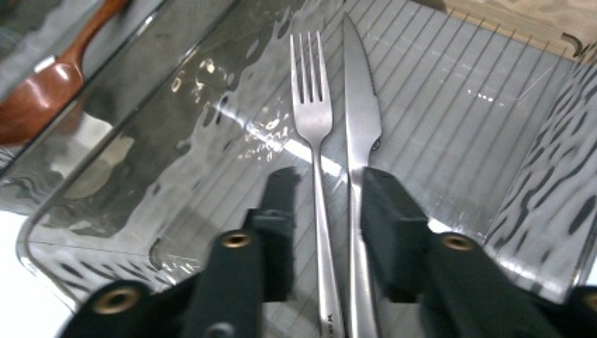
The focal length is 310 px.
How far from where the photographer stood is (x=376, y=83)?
0.194 m

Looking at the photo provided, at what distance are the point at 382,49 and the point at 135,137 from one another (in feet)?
0.524

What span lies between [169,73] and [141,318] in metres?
0.096

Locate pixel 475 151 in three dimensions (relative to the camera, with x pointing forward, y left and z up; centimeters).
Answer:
(17.3, -10.1, 1.0)

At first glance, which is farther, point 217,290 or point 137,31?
point 137,31

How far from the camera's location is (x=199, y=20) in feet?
0.504

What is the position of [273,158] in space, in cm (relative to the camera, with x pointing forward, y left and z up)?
(18.3, 1.5, 0.6)

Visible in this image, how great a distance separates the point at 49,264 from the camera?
104mm

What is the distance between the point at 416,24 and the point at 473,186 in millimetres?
116

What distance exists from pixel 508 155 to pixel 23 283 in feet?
0.942

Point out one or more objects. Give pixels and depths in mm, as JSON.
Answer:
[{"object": "fork", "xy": [314, 134], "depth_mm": 185}]

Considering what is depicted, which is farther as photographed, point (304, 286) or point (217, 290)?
point (304, 286)

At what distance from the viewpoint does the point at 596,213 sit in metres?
0.095

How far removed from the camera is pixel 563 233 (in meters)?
0.104

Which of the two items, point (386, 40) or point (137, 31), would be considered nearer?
point (137, 31)

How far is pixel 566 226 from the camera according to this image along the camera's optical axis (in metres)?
0.105

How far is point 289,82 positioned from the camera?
0.658 feet

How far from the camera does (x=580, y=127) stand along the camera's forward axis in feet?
0.435
